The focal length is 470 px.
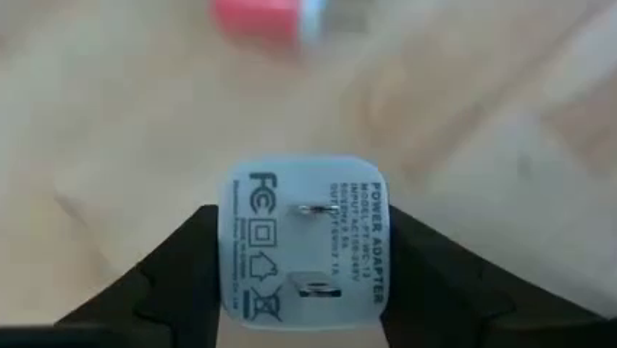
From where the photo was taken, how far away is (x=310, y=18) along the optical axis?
146 mm

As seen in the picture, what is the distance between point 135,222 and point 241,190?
0.268 feet

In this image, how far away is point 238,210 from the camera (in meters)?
0.09

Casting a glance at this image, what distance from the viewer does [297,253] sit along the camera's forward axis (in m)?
0.09

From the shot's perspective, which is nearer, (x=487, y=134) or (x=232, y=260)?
(x=232, y=260)

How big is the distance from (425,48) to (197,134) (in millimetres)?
86

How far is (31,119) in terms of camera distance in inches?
6.23

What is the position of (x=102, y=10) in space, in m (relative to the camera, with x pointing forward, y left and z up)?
(0.164, 0.076, 0.060)

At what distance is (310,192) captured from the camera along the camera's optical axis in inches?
3.57

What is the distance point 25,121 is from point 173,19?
0.07 meters

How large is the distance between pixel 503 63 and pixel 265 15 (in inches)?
3.43

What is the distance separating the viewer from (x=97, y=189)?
15.7 centimetres

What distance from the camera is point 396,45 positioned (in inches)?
6.70

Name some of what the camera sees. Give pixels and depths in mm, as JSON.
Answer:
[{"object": "teal power adapter", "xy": [304, 241], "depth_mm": 89}]

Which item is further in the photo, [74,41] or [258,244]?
[74,41]

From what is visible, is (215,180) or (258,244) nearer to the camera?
(258,244)

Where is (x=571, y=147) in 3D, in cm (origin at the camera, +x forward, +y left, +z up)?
(17.0, -8.9, 0.9)

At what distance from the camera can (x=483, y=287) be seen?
2.81 inches
